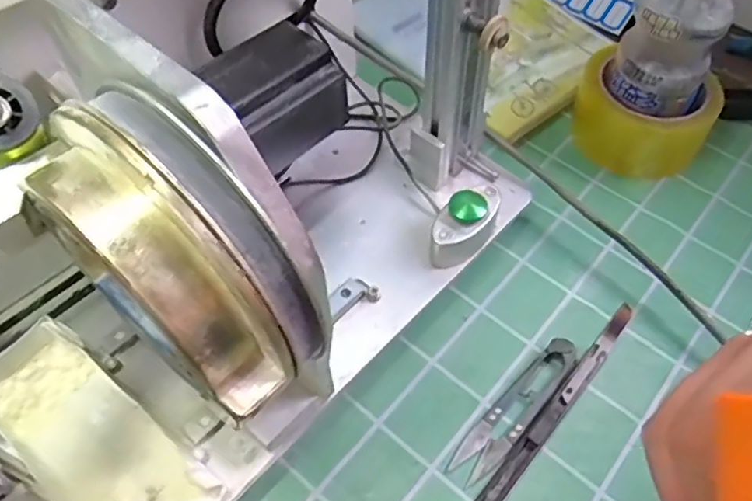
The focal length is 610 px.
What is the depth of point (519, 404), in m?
0.340
